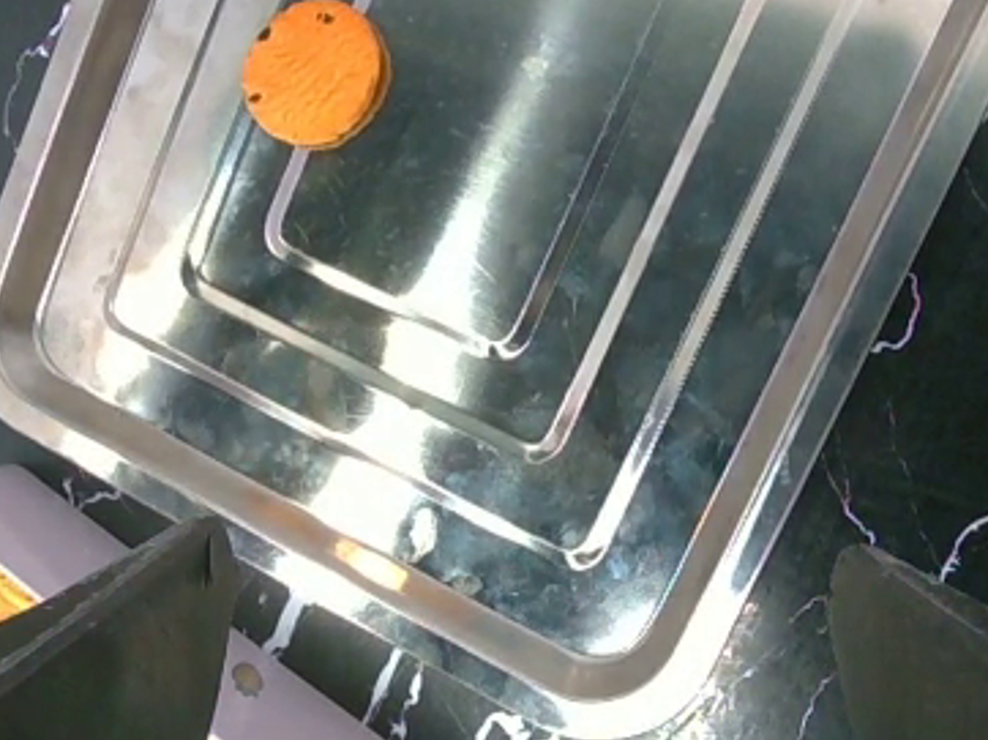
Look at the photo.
<question>Should the camera swing left or right to bring the thin orange cookie at pixel <317, 75> toward the centre of the view?</question>
<answer>Left</answer>
<question>To find the thin orange cookie at pixel <317, 75> in a copy of this photo rotated 180 degrees, should you look on the right or left?</question>
<answer>Right</answer>
